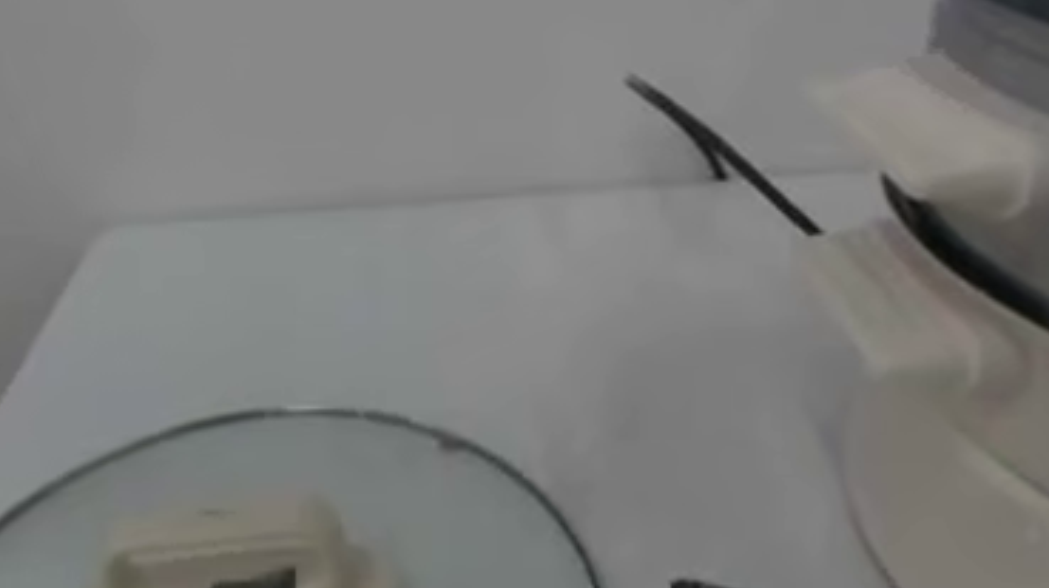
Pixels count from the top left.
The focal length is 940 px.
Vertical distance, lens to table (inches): 12
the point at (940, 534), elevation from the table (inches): 2
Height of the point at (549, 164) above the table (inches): 1
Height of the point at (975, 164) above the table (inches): 8
